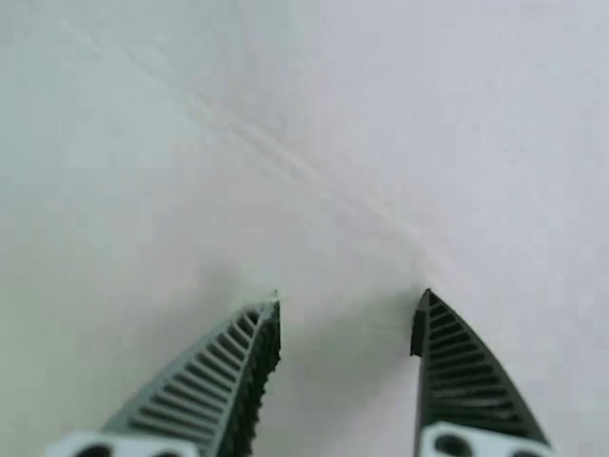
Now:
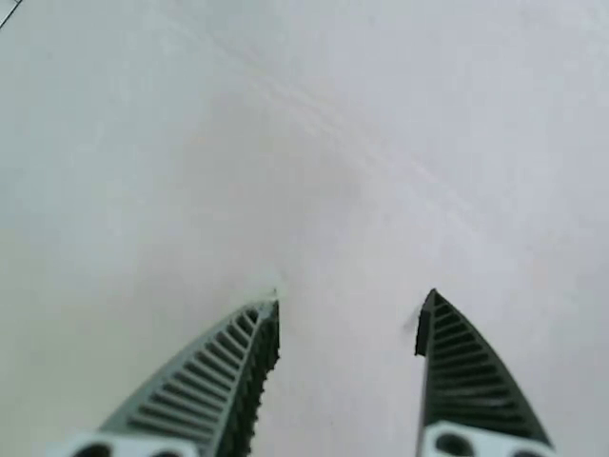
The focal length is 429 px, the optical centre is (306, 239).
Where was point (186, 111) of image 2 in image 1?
out of view
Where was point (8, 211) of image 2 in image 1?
out of view
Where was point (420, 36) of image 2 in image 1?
out of view
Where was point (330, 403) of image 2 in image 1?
out of view
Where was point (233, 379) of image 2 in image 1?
on the gripper
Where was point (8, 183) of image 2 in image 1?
out of view
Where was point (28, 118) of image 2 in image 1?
out of view
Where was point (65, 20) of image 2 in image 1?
out of view
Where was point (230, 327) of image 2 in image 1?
on the gripper
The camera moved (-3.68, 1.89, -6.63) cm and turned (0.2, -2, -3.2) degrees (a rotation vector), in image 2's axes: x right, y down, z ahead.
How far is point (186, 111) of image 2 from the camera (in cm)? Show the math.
Same point in image 1: out of view, so can't triangulate
Depth: about 21.0 cm
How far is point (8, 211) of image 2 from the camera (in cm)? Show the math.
Same point in image 1: out of view, so can't triangulate
Depth: about 22.9 cm
